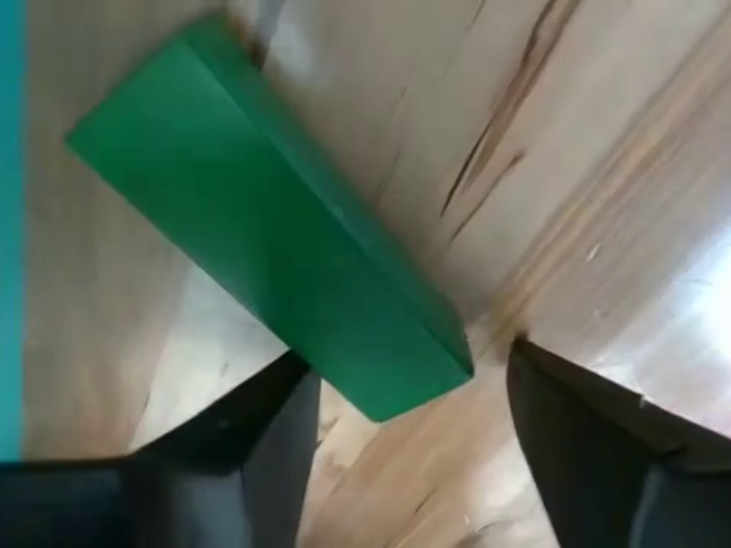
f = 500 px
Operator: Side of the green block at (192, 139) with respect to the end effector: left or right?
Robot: left
